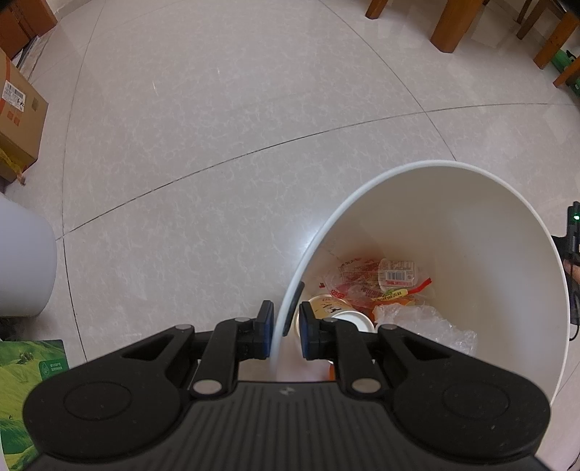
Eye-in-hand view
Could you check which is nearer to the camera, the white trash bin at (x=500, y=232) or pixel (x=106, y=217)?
the white trash bin at (x=500, y=232)

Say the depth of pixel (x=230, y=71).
48.7 cm

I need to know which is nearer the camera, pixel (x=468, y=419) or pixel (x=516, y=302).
pixel (x=468, y=419)

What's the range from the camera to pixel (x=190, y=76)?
48.2 cm

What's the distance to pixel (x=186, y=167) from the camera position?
43.1 cm

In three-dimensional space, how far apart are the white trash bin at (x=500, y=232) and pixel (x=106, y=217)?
54.0 cm

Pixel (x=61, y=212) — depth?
40.5 cm

